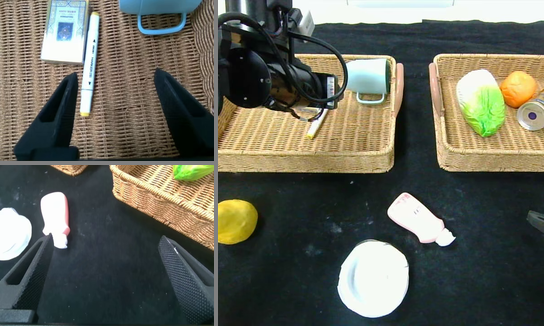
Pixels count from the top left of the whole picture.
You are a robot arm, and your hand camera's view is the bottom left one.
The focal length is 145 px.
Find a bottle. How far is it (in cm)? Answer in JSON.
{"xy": [55, 216], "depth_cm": 27.5}
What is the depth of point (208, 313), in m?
0.065
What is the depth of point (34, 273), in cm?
9.0
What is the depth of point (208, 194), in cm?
25.2
